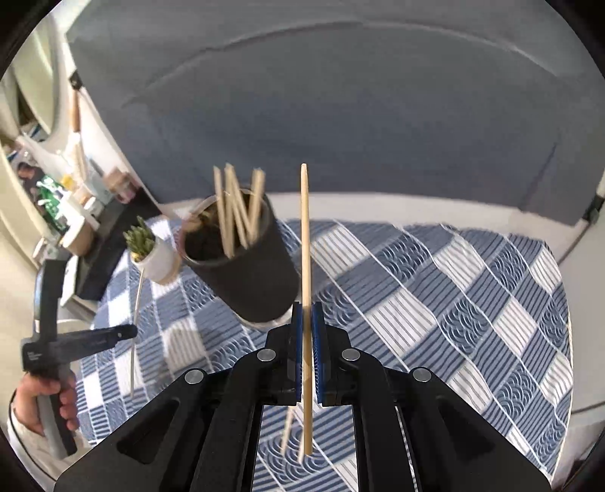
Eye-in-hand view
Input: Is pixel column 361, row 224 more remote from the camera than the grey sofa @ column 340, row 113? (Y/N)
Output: Y.
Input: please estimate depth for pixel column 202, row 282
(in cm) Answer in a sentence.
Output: The camera sees pixel column 202, row 282 at a depth of 38.4 centimetres.
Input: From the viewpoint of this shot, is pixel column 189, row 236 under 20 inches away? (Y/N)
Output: Y.
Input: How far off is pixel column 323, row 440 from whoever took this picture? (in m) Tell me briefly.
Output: Pixel column 323, row 440 sits 0.214 metres from the camera.
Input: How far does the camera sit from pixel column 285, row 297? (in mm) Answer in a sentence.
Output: Relative to the camera, pixel column 285, row 297 sits at a depth of 289 millimetres.
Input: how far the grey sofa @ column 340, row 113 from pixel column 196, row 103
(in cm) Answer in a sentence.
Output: The straight-line distance between the grey sofa @ column 340, row 113 and pixel column 196, row 103 is 24.2 centimetres.
